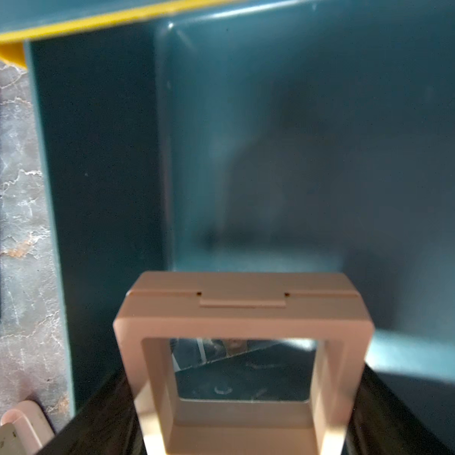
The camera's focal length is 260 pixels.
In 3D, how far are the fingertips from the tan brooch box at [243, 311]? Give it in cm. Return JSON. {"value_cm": 4.2}
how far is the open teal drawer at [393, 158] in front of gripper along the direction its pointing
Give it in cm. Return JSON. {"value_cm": 3.7}
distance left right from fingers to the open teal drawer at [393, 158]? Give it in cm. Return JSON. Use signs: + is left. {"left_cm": -5.9}
